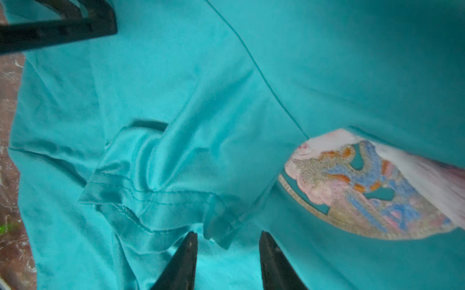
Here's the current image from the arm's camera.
To point right at the crumpled sleeve hem at 161,198, I need to shift 4.2 cm to the left and 1.0 cm up.
The crumpled sleeve hem at 161,198 sits 10.7 cm from the camera.
